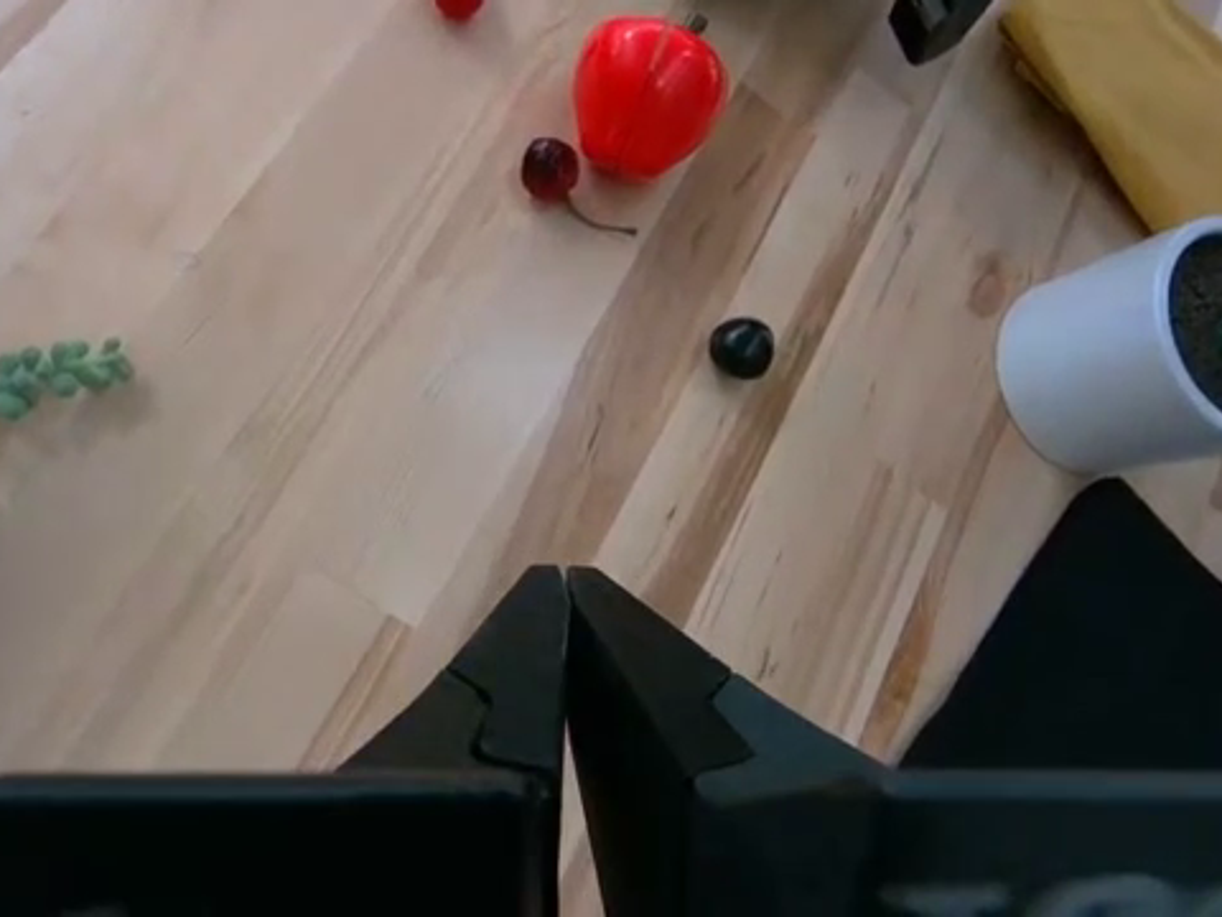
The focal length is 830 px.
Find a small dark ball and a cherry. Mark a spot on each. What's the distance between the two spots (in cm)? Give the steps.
Small dark ball: at (742, 340), depth ≈ 32.1 cm
Cherry: at (551, 169), depth ≈ 31.2 cm
Difference in the image plane ≈ 9.8 cm
Depth difference = 32.1 - 31.2 = 0.9 cm
Distance = √(difference in the image plane² + depth difference²) = √(9.8² + 0.9²) = 9.8 cm
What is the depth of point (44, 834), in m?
0.035
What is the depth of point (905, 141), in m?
0.387
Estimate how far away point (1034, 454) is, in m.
0.377
